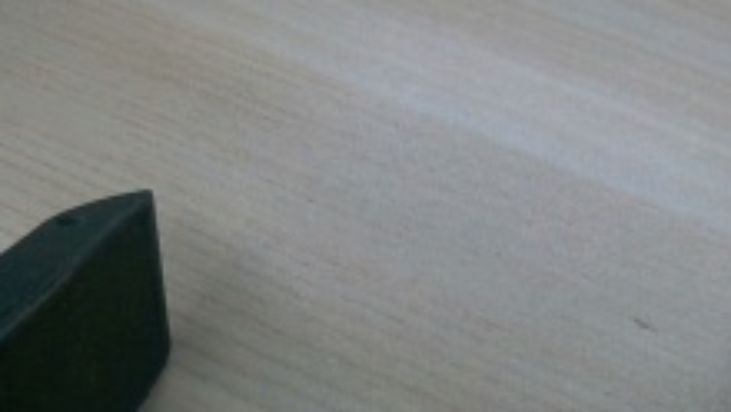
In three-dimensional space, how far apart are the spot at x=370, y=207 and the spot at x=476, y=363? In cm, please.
Estimated: 2.8 centimeters.
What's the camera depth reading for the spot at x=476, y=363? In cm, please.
Its depth is about 9.7 centimeters.
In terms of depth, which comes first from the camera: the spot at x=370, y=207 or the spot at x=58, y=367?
The spot at x=58, y=367, it seems.
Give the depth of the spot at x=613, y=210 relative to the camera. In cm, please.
About 10.4 centimeters from the camera.
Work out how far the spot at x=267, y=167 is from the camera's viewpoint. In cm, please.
Looks like 11.3 centimeters.
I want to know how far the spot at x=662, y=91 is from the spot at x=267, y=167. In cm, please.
6.4 centimeters
